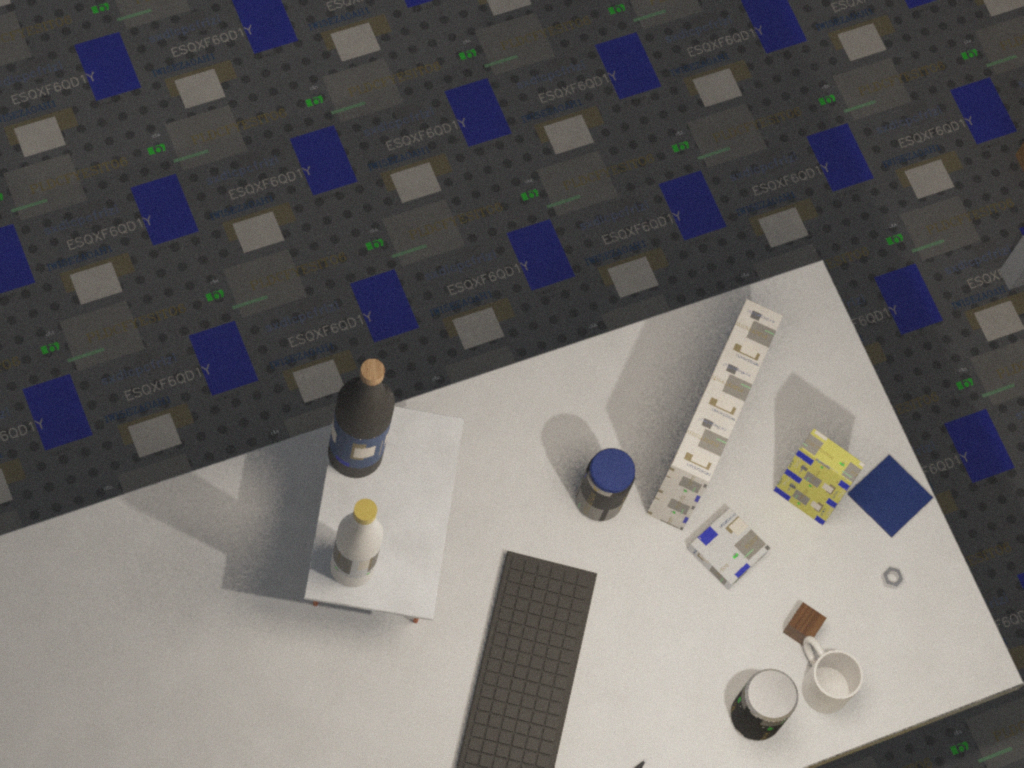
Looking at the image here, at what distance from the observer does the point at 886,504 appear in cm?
409.7

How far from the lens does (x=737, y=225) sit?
528.6 cm

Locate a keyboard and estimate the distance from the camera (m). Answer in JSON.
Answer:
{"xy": [527, 665], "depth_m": 3.930}

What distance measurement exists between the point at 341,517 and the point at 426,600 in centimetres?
16.3

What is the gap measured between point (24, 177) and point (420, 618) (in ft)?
5.426

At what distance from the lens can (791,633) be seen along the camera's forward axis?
3.996 metres

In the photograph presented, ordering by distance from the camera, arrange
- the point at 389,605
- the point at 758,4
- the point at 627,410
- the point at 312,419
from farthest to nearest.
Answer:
1. the point at 758,4
2. the point at 312,419
3. the point at 627,410
4. the point at 389,605

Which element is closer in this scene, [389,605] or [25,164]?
[389,605]

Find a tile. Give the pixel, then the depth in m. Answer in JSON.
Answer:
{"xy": [890, 495], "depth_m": 4.103}

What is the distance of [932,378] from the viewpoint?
5219 mm

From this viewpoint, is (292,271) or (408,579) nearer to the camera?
(408,579)

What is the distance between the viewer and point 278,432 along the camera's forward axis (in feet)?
16.477

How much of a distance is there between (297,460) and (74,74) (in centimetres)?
147.6

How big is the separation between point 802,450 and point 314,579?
2.270ft

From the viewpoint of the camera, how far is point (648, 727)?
3936 mm

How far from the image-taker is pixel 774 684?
3.866m

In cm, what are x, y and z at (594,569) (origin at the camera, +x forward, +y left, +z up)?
(401.2, -11.6, -26.0)

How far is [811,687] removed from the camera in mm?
3933

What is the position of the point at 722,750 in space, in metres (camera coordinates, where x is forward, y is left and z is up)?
(3.937, -0.290, -0.505)
